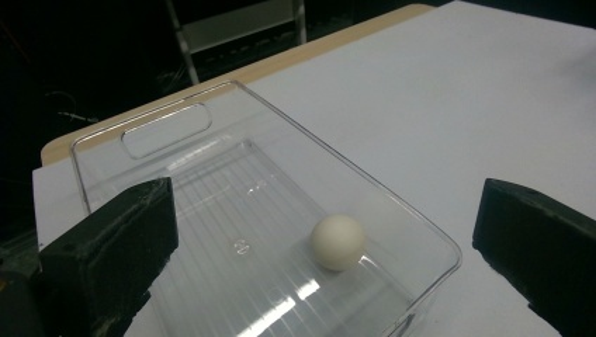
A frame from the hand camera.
Q: Need the closer of pixel (544, 190) and pixel (509, 72) to the camera.
A: Pixel (544, 190).
Q: Of pixel (304, 287) and pixel (211, 179), is the latter farther from the camera?
A: Yes.
Q: How much more distant from the viewpoint is pixel (329, 228) than pixel (70, 298)?
A: 0.170 m.
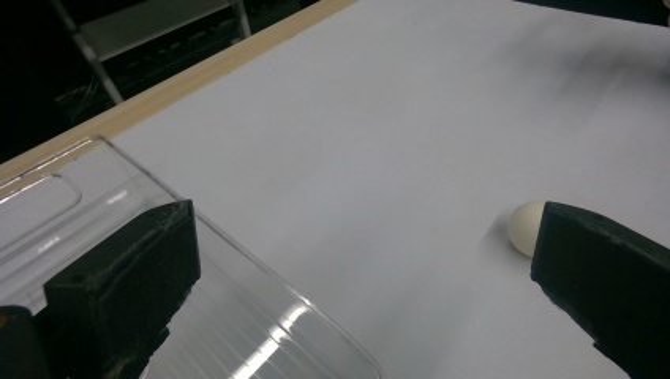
Q: Need the closer of pixel (229, 187) and pixel (571, 32) to the camera.
A: Pixel (229, 187).
Q: Of pixel (406, 130) and pixel (212, 201), is the latter farther from the camera?
A: No.
